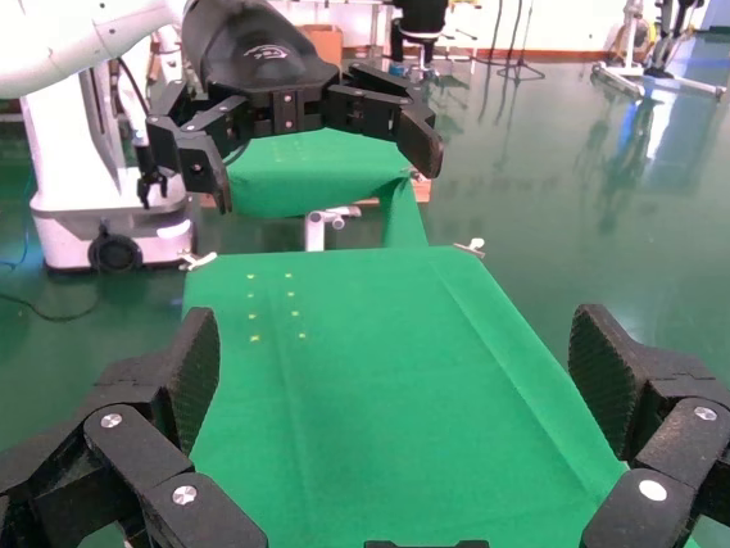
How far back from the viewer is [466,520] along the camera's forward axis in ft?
1.995

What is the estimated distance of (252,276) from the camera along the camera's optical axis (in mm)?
1038

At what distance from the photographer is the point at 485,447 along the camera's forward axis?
70.1 centimetres

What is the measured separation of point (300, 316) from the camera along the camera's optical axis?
93.6 cm

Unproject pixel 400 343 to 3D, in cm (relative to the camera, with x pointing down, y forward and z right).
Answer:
(10.9, 87.8, 5.6)

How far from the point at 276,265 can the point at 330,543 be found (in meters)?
0.596

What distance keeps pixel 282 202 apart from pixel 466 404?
3.050ft

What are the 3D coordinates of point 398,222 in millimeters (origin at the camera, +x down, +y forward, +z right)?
(-142, 1565, 92)

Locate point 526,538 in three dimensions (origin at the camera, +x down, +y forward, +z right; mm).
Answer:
(283, 589, 172)

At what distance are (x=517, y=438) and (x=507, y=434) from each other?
14 millimetres

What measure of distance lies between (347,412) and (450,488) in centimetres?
17.3

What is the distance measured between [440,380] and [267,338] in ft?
0.916

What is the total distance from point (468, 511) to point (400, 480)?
0.085 m

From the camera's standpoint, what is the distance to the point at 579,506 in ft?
2.047

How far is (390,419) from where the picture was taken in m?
0.740

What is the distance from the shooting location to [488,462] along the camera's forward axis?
2.229 feet

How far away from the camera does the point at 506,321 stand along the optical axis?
93.2 centimetres

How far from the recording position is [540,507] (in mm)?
624
